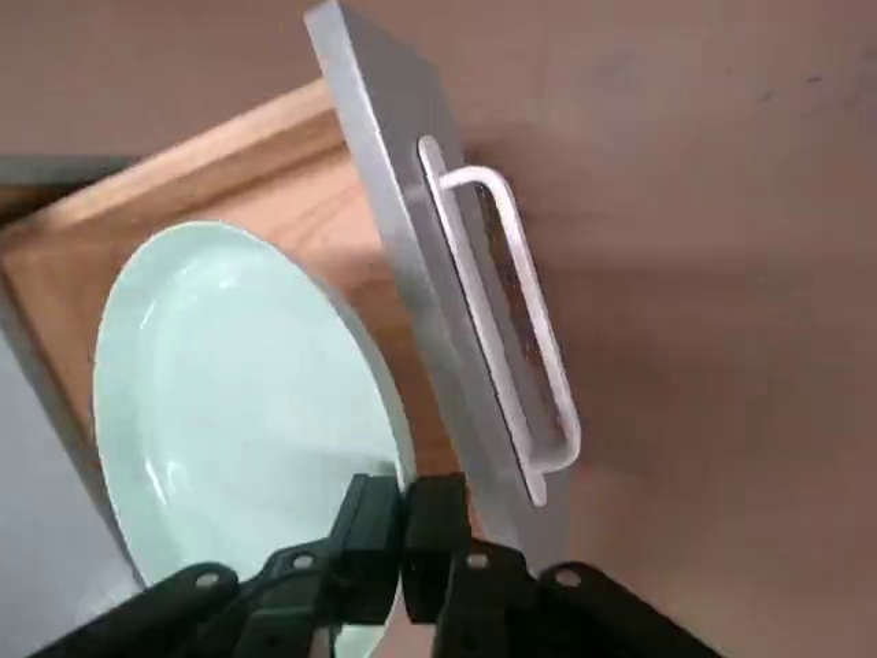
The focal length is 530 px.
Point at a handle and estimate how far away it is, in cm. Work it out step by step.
Pixel: (537, 459)
Edge pixels: (463, 167), (561, 469)
Size in pixels = sqrt((561 - 463)^2 + (469 - 167)^2) = 318 px
Actual size: about 16.5 cm
Distance = focal length * actual size / size in pixels = 530 * 16.5 / 318 = 27.5 cm
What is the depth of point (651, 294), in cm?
49.2
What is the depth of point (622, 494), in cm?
55.9
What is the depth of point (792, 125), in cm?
42.5
